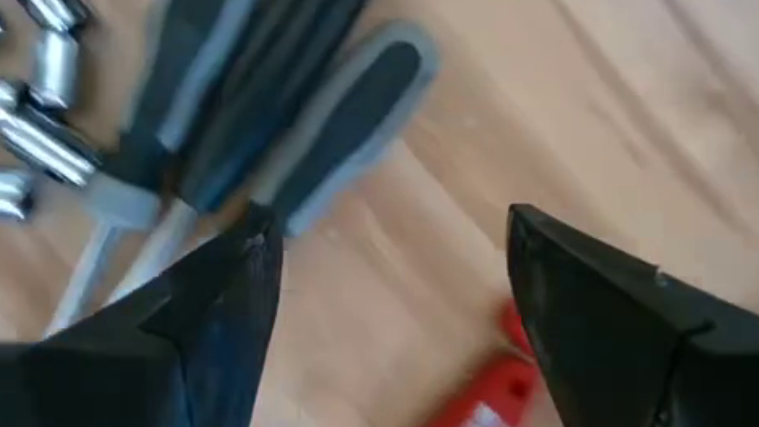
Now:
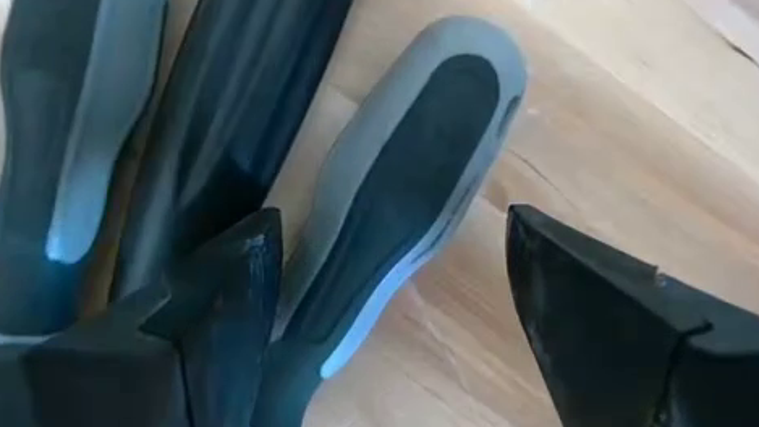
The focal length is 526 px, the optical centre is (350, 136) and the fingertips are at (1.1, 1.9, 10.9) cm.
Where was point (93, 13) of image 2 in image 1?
out of view
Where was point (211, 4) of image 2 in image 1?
out of view
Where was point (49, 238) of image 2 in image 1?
[163, 129]
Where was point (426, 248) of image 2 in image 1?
[363, 159]
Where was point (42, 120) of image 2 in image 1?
[178, 53]
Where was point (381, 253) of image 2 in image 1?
[335, 153]
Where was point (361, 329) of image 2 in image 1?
[317, 210]
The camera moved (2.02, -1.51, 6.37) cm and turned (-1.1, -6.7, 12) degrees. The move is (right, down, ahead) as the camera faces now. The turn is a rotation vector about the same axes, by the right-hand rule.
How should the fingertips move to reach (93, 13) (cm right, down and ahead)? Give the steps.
In image 1: out of view, so can't triangulate
Depth ≈ 9.8 cm
Right of the camera = (x - centre x) × depth / focal length = (93 - 350) × 9.8 / 526 = -4.8 cm
Down from the camera = (y - centre y) × depth / focal length = (13 - 136) × 9.8 / 526 = -2.3 cm
Offset = (right, down, depth) - fingertips = (-4.8, -2.3, 9.8) - (1.1, 1.9, 10.9) = (-5.9, -4.2, -1.1) cm
Between the fingers? no
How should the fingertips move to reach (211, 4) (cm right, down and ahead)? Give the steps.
In image 1: out of view, so can't triangulate
Depth ≈ 9.8 cm
Right of the camera = (x - centre x) × depth / focal length = (211 - 350) × 9.8 / 526 = -2.6 cm
Down from the camera = (y - centre y) × depth / focal length = (4 - 136) × 9.8 / 526 = -2.5 cm
Offset = (right, down, depth) - fingertips = (-2.6, -2.5, 9.8) - (1.1, 1.9, 10.9) = (-3.7, -4.4, -1.1) cm
Between the fingers? no
